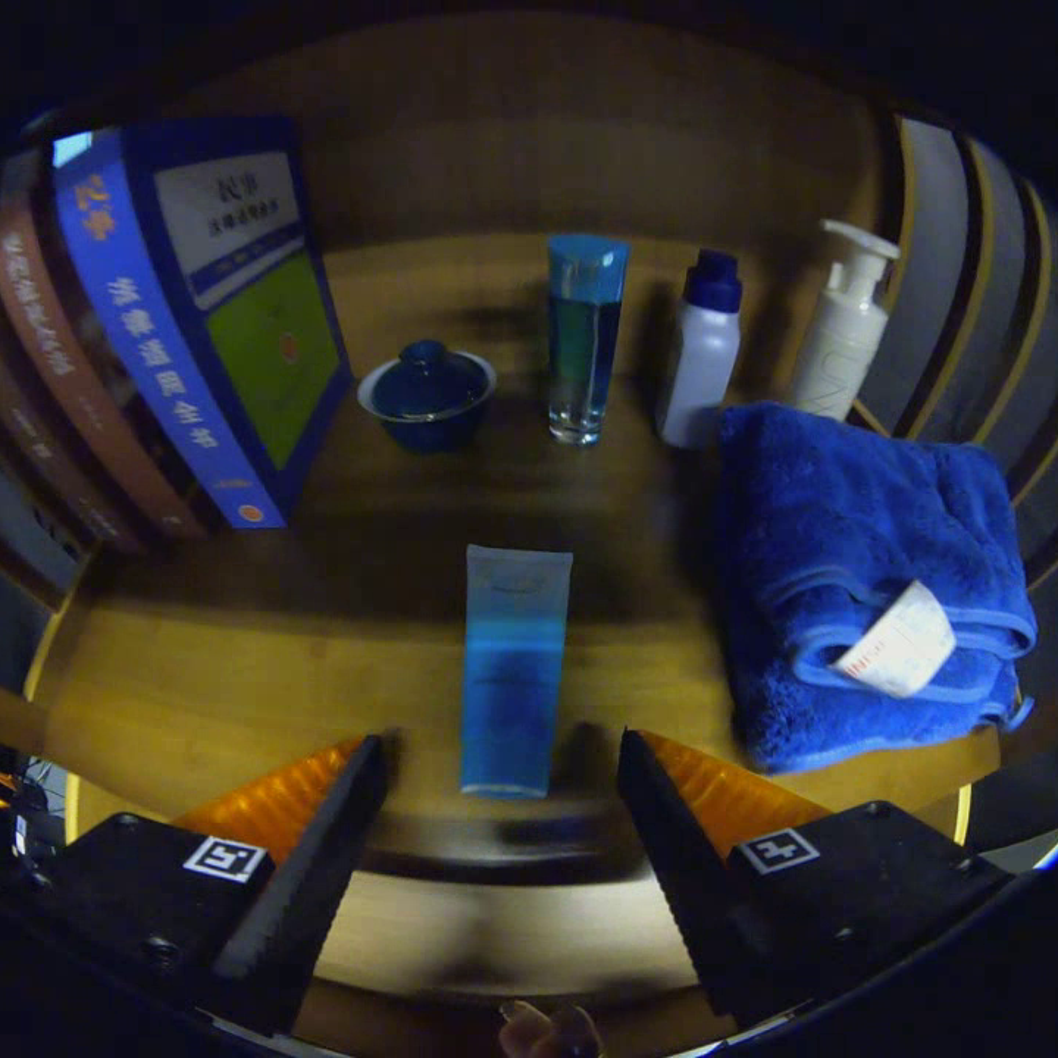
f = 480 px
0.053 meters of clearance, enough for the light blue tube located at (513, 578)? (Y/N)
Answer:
Y
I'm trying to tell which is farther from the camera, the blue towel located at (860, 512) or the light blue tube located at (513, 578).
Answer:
light blue tube
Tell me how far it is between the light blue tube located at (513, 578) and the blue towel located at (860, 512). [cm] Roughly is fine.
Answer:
15
